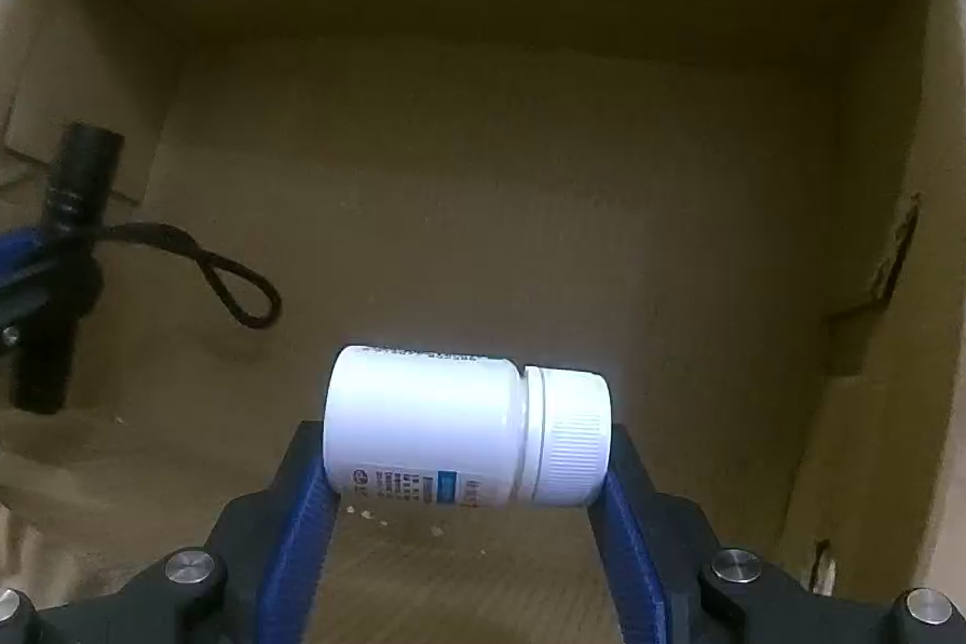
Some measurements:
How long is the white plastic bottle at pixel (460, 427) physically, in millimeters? 45 mm
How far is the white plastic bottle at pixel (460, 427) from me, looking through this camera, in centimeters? 9.9 cm
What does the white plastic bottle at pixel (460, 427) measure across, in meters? 0.024 m
